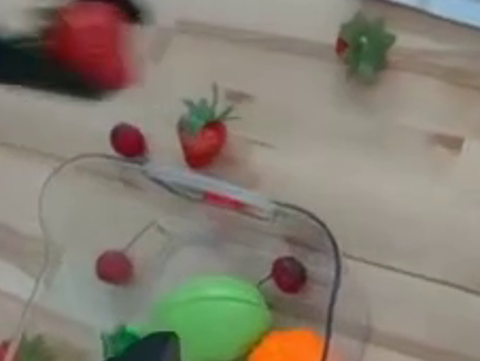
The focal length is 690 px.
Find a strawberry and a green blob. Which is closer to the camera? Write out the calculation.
Strawberry: at (202, 130), depth ≈ 42.8 cm
Green blob: at (211, 311), depth ≈ 37.0 cm
Depths: 37.0 < 42.8
Closer: green blob
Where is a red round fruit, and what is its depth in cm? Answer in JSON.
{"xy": [111, 264], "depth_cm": 43.6}
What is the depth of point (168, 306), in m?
0.379
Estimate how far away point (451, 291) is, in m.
0.384
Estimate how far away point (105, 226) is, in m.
0.462
